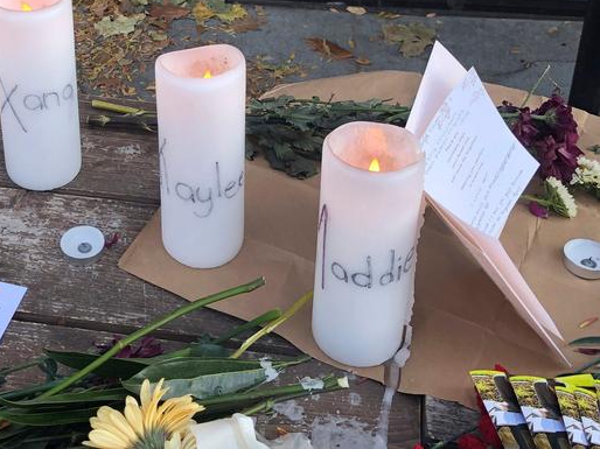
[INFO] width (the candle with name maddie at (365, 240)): 2.9 in.
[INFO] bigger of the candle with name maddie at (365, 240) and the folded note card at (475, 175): The folded note card.
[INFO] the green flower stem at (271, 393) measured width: 0.3 in.
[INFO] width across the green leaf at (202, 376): 1.1 in.
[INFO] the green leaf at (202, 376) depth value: 39.2 in.
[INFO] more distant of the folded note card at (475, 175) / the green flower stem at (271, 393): The folded note card.
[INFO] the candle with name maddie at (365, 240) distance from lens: 41.6 in.
